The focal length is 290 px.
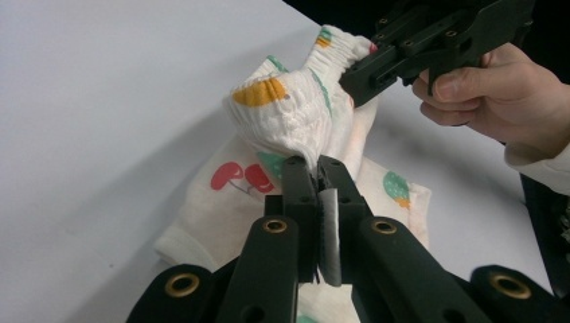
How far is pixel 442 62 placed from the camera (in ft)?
0.553

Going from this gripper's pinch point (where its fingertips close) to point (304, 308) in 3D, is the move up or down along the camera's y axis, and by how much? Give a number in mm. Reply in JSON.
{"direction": "down", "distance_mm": 59}

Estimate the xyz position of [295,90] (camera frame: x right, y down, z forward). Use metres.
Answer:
(0.004, -0.027, 0.112)

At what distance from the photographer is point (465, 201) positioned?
25.5 centimetres

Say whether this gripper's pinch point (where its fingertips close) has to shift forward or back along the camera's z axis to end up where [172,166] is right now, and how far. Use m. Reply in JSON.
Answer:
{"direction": "forward", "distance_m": 0.041}

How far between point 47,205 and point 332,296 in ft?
0.425

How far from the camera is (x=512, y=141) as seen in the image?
248mm

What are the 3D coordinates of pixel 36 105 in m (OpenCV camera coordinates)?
(-0.124, -0.028, 0.146)

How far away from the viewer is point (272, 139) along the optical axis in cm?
11.1

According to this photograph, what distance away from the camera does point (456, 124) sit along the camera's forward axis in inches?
9.39

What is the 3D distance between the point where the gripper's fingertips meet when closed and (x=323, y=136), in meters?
0.021

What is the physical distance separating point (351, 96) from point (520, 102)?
136 mm

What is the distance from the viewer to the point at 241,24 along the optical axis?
30.3 cm

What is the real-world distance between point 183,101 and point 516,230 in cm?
30.0

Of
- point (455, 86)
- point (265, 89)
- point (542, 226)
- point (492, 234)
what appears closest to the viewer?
point (265, 89)

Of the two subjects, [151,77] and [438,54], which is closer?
[438,54]

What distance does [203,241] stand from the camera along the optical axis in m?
0.116

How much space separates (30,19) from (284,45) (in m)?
0.211

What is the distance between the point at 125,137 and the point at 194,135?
3.7cm

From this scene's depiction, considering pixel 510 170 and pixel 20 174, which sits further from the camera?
pixel 510 170

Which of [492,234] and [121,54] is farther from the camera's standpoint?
[492,234]

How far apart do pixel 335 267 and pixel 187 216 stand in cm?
8.5

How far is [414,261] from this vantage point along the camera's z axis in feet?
0.191

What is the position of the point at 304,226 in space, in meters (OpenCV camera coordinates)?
(0.006, 0.018, 0.080)

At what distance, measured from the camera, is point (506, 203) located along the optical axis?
0.925 ft

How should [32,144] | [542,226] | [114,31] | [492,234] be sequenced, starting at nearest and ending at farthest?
[32,144], [114,31], [492,234], [542,226]

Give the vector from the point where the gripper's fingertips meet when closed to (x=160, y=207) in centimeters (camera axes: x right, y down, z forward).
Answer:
(-6.8, 1.5, 2.4)
